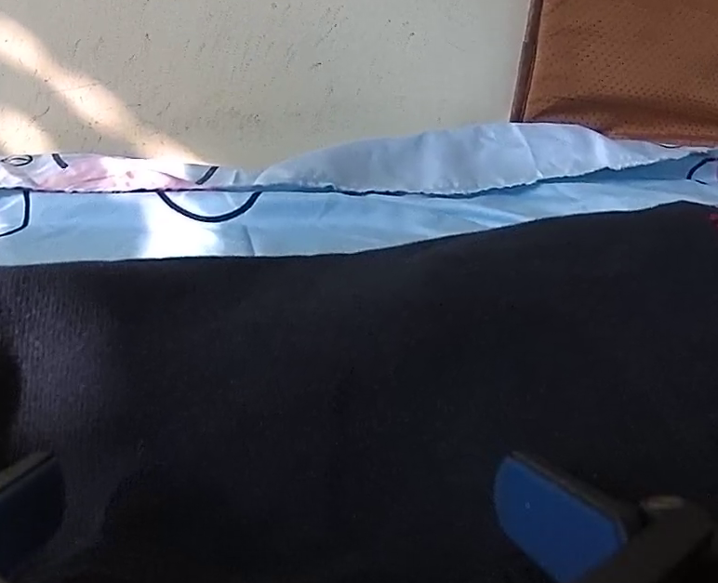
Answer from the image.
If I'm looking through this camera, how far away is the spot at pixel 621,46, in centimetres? 50.2 centimetres
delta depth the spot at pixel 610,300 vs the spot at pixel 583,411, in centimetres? 3.5 centimetres
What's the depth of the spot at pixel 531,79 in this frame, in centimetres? 50.6 centimetres
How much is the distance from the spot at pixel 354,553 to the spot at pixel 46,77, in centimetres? 42.2 centimetres
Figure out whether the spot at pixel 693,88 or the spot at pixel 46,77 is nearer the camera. the spot at pixel 46,77
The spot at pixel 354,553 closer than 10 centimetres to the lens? no
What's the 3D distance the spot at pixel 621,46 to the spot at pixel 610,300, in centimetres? 36.7 centimetres
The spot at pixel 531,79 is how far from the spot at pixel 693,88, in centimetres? 15.7 centimetres
